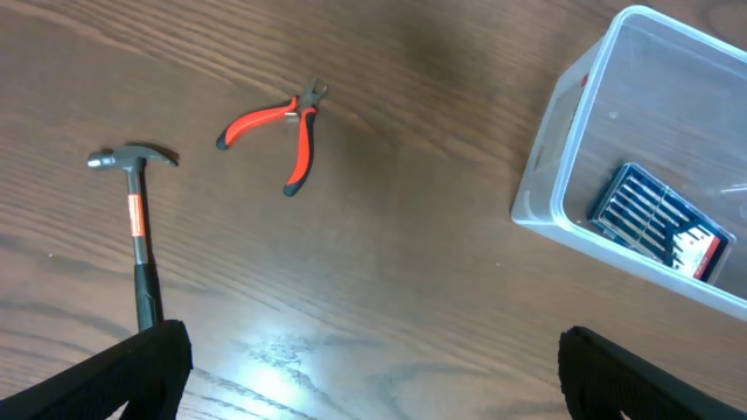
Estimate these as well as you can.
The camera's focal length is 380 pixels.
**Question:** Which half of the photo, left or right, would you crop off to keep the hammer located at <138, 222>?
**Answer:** right

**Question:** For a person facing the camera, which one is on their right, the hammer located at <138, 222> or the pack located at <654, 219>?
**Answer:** the hammer

